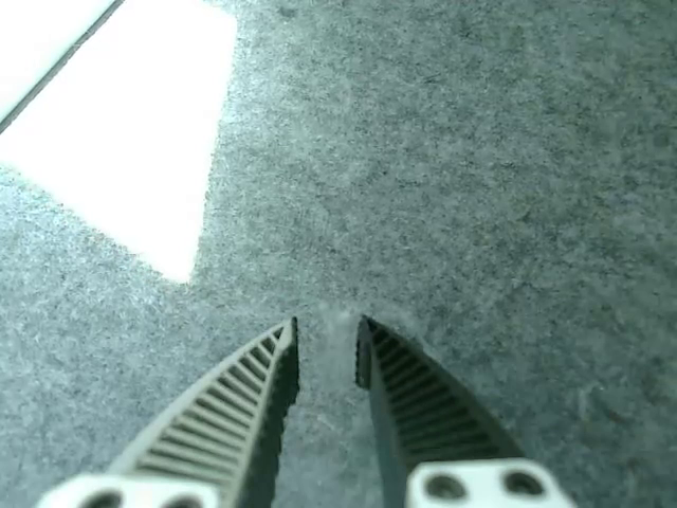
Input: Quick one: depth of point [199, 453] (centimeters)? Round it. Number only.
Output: 9
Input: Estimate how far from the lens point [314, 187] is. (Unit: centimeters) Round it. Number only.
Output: 22
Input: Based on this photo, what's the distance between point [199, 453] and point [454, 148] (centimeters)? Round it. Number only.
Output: 18
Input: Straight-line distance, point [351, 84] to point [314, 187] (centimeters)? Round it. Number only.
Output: 6
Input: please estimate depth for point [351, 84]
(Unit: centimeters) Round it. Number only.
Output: 24
